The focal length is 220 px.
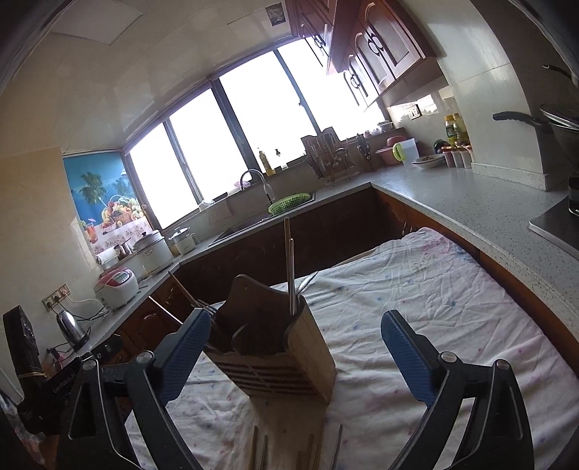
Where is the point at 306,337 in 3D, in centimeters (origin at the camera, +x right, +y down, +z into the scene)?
(1.4, 9.3, 21.8)

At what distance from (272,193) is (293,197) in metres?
0.368

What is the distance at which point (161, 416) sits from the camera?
40mm

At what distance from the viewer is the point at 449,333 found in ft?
0.739

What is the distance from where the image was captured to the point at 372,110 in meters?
1.488

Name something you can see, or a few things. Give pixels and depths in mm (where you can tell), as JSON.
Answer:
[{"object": "grey counter", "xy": [470, 209], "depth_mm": 369}, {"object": "kettle", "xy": [72, 325]}, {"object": "holder", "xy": [289, 361], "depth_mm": 197}]

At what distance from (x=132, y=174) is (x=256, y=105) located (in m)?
1.443

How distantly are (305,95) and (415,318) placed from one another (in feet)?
5.962

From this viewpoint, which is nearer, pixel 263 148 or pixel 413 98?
pixel 413 98

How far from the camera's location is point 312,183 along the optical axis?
161.8 cm

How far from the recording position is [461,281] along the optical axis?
289 mm

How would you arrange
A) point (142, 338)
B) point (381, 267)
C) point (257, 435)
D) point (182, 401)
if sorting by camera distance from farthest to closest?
point (142, 338)
point (381, 267)
point (182, 401)
point (257, 435)

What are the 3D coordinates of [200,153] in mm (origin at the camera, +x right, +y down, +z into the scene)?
(-816, -827, 1701)

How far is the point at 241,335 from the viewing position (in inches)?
8.94

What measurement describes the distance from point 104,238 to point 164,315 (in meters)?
0.963

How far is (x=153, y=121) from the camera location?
1588mm

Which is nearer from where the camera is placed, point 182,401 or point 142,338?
point 182,401

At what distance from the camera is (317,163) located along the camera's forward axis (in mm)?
1402
